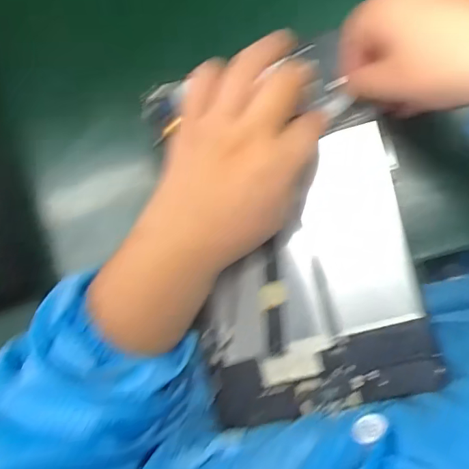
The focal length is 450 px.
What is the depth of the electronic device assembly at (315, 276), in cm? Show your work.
Edge pixels: (298, 48), (380, 400)
Real span ≈ 23.6 cm
Span in the image = √((380 - 298)² + (400 - 48)²) = 361 px
Distance from the camera = focal length × real span / span in the image = 450 × 23.6 / 361 = 29.4 cm
